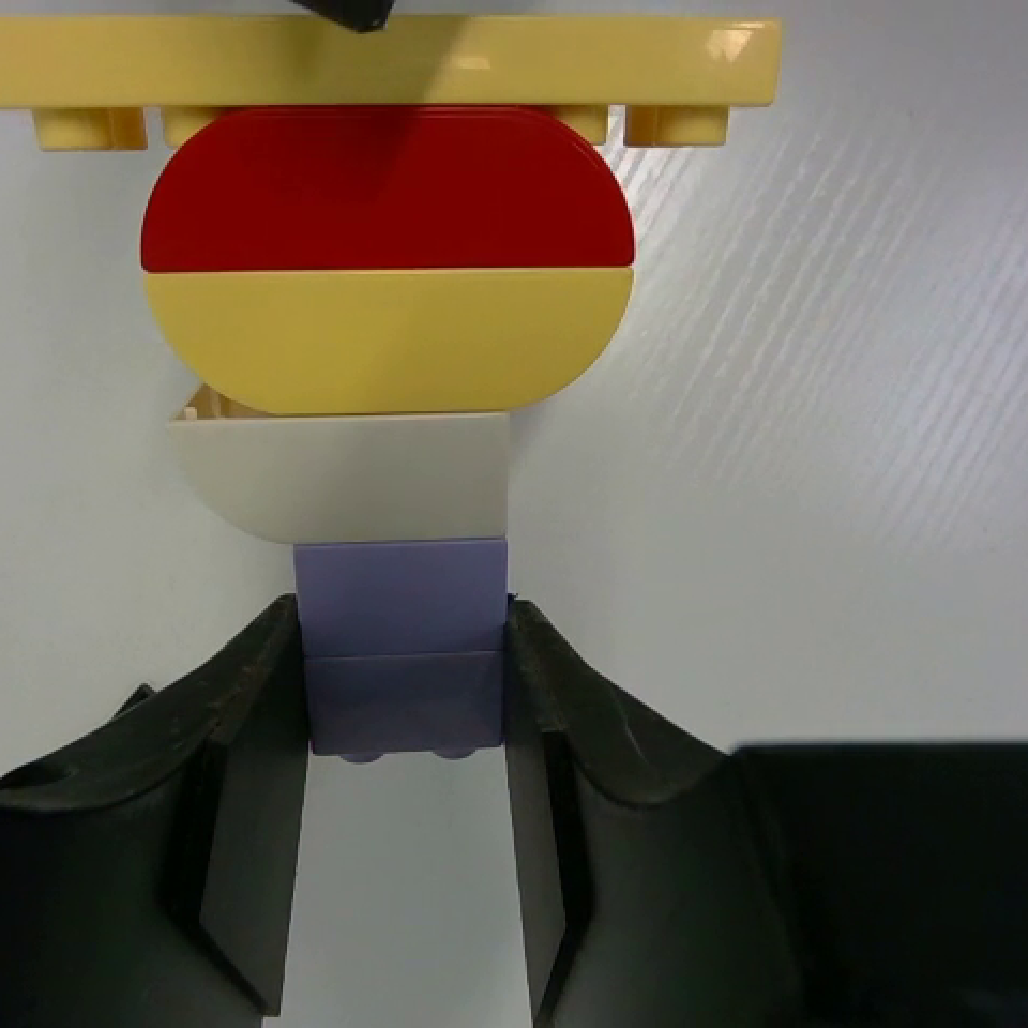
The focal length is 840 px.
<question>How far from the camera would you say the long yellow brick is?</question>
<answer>I'd say 0.098 m.</answer>
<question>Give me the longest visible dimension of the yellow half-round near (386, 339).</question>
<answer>Probably 0.058 m.</answer>
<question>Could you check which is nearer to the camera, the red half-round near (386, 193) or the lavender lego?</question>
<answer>The red half-round is the nearer one.</answer>
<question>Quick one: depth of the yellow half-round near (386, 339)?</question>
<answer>0.110 m from the camera.</answer>
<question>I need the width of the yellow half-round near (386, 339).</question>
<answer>0.019 m</answer>
